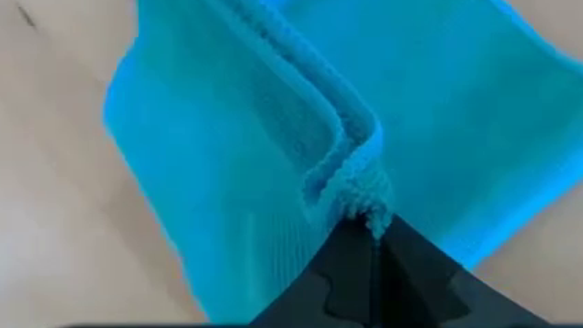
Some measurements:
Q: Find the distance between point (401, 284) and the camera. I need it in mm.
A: 76 mm
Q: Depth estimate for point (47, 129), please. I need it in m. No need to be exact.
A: 0.24 m
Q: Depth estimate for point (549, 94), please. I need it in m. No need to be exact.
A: 0.15 m
